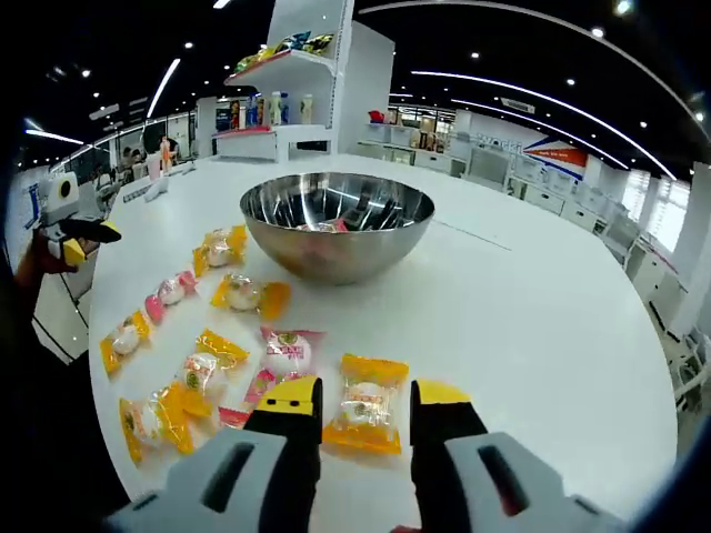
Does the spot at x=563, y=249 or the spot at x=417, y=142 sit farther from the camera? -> spot at x=417, y=142
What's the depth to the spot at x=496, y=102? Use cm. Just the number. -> 426.0
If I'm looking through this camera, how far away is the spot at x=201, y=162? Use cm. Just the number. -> 108.0
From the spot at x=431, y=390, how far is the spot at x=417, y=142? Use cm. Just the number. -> 257.4
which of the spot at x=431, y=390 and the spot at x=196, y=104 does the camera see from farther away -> spot at x=196, y=104
